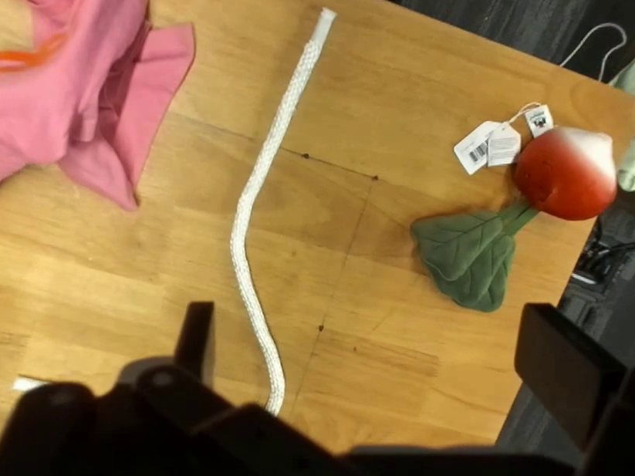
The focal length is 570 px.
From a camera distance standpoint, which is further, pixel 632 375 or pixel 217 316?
pixel 217 316

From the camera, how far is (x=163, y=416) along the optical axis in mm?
101

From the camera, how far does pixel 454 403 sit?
610mm

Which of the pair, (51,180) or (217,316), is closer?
(51,180)

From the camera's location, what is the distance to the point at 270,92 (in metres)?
0.484

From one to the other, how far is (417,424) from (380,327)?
12.4 cm

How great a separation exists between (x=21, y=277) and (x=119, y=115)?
0.171 meters

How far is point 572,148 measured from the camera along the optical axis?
0.496 m

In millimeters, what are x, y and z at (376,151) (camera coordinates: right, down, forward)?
(52, -78, 519)

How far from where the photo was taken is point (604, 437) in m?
0.095

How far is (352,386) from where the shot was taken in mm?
581

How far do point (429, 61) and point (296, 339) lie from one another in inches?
11.14

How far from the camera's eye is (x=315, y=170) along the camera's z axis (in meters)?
0.512

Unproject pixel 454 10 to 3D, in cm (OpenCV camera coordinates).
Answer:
(33.9, -57.2, 147.0)

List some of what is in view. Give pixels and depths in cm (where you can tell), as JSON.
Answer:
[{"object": "plush toy", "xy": [548, 190], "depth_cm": 50.0}, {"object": "pink cloth", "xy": [6, 126], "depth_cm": 38.1}, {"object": "white rope", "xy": [240, 241]}]

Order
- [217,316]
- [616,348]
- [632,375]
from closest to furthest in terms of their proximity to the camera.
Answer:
1. [632,375]
2. [217,316]
3. [616,348]

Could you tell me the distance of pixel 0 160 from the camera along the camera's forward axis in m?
0.415

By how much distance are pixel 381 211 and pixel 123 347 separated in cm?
27.4
